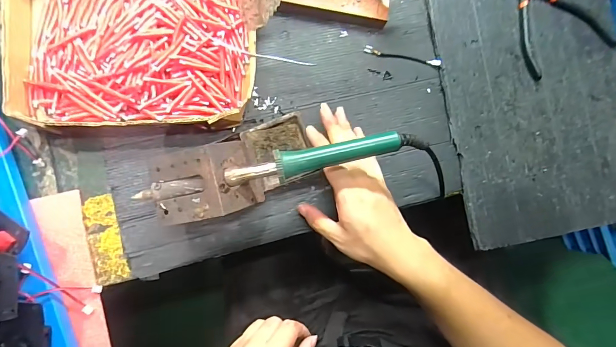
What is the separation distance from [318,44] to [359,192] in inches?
7.70

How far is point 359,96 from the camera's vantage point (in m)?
0.439

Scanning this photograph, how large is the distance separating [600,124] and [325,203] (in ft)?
1.273

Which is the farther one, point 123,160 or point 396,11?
point 396,11

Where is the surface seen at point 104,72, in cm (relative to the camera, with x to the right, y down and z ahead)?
(-20.8, -10.3, 35.8)

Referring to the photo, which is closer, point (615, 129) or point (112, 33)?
point (112, 33)

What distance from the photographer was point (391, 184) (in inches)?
17.08

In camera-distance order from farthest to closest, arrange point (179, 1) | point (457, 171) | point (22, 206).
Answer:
point (457, 171) > point (179, 1) > point (22, 206)

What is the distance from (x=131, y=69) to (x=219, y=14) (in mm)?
115

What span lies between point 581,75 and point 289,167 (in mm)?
436

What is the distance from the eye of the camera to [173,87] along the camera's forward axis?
0.373 metres

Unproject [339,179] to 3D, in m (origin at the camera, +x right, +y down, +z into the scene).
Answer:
(0.034, 0.006, 0.375)

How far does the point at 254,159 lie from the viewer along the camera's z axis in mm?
383

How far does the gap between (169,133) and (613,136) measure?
0.567m

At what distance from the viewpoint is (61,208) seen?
36.9 centimetres

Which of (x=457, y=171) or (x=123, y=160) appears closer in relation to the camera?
(x=123, y=160)

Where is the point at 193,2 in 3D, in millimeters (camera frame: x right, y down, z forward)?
(-128, -191, 394)

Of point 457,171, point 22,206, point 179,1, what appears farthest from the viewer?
point 457,171

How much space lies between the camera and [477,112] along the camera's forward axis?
1.503 feet

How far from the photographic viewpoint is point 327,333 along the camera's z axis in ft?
1.483

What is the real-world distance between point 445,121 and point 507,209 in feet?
0.456

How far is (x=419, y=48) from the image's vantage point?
458 millimetres

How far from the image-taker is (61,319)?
345 mm
